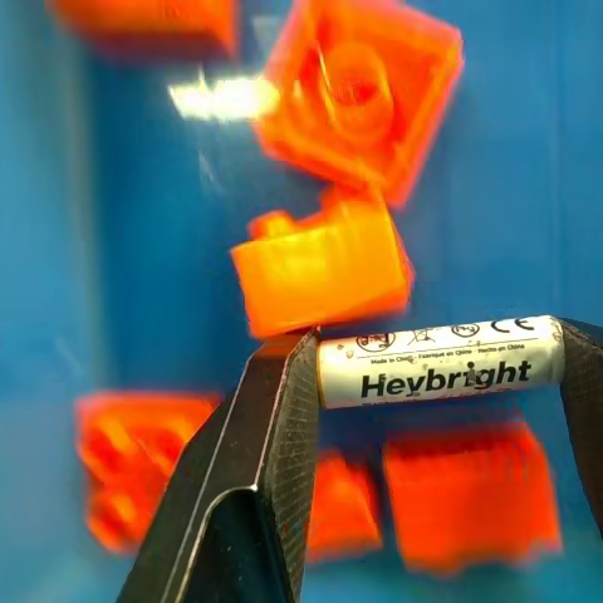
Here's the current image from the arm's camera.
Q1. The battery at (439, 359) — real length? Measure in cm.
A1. 4.8 cm

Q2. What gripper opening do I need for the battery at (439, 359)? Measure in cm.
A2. 1.4 cm

